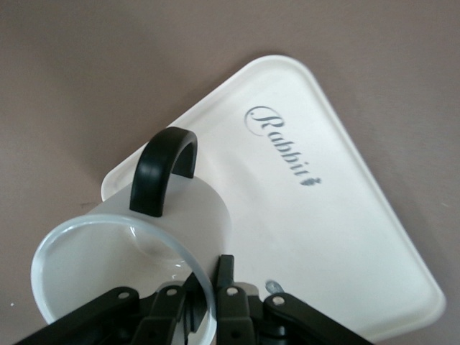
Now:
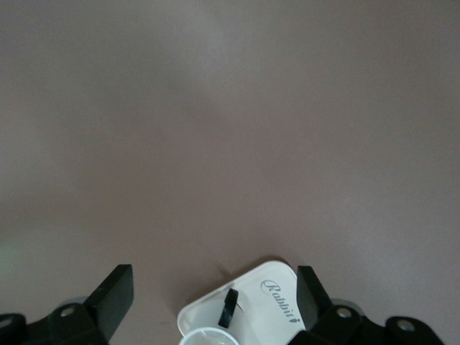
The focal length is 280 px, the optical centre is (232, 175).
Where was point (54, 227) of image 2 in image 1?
out of view
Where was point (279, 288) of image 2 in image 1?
[281, 121]
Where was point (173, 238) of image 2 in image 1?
[62, 31]
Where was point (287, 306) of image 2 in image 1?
[296, 156]
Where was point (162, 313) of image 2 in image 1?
[78, 185]
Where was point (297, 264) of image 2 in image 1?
[320, 65]
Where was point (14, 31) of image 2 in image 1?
out of view
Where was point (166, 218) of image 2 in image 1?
out of view
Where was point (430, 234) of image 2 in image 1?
out of view
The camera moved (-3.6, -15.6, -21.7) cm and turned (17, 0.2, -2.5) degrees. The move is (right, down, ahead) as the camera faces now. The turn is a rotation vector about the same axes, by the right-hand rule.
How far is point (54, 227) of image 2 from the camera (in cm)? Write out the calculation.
In image 1: out of view, so can't triangulate
Depth by eye ≈ 49.0 cm
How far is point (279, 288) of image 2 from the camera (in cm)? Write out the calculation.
In image 1: (281, 121)
Lens distortion: small
Corrected for the turn = (281, 121) rotated by (-17, -0.2, 2.5) degrees = (280, 207)
Parallax in y = 207 - 288 = -81 px
Pixels from centre = 207 - 175 = 32 px
Depth = (focal length · move down - pixels from centre · move ahead) / parallax = (280 · (-15.6) - 32 · (-21.7)) / (-81) = (-4368 - (-694.4)) / (-81) = -3673.6 / (-81) = 45.4 cm
